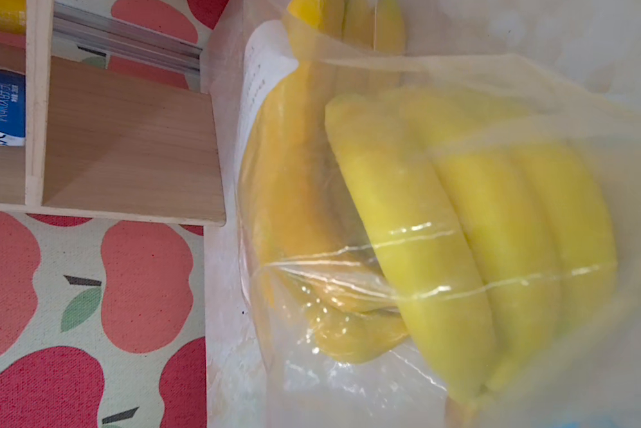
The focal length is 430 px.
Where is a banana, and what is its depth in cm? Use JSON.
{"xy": [396, 188], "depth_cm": 14.8}
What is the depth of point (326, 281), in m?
0.159
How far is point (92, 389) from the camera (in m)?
0.586
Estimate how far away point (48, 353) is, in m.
0.565
